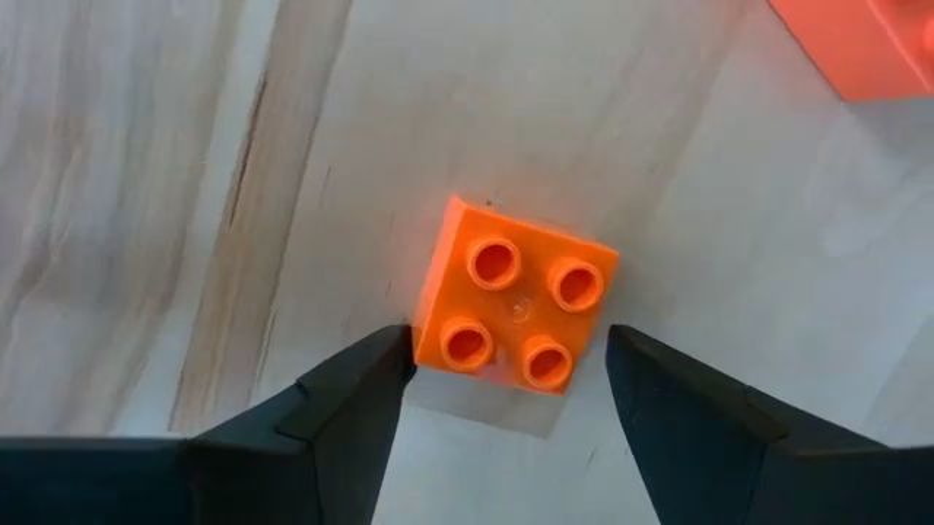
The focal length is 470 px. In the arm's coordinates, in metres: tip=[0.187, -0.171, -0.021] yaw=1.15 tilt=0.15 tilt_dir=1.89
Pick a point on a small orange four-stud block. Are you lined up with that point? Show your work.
Small orange four-stud block: at (514, 315)
Going straight down, the gripper lands at: (514, 349)
Gap right in the picture ≈ -0.003 m
Gap up in the picture ≈ 0.015 m
Picture right, in the arm's axes = (cos(yaw), sin(yaw)) = (cos(1.15), sin(1.15)) = (0.408, 0.913)
Picture up, in the arm's axes = (-sin(yaw), cos(yaw)) = (-0.913, 0.408)
Move = gap right × picture right + gap up × picture up = -0.003 × (0.408, 0.913) + 0.015 × (-0.913, 0.408) = (-0.015, 0.003) m
Goal = tip + move = (0.187, -0.171) + (-0.015, 0.003) = (0.172, -0.168) m
Distance to move = √((-0.015)² + 0.003²) = 0.015 m
Lined up (within 0.02 m)? 0.015 < 0.02, so yes
